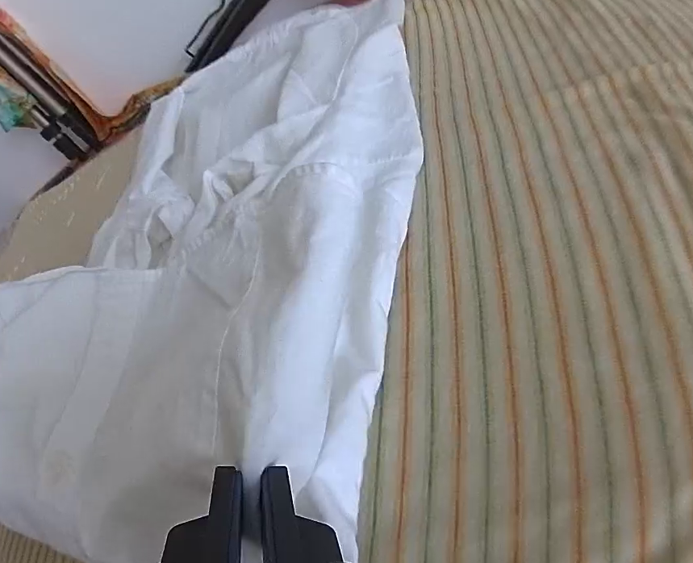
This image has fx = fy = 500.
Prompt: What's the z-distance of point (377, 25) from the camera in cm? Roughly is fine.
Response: approx. 31 centimetres

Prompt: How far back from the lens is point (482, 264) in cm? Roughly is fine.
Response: approx. 18 centimetres

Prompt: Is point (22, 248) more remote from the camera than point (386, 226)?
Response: yes

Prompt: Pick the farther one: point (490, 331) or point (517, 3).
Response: point (517, 3)

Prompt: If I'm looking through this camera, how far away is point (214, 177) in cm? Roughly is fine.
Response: approx. 26 centimetres

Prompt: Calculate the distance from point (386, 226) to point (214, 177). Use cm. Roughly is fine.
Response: approx. 11 centimetres

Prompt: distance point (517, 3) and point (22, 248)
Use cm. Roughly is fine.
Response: approx. 59 centimetres

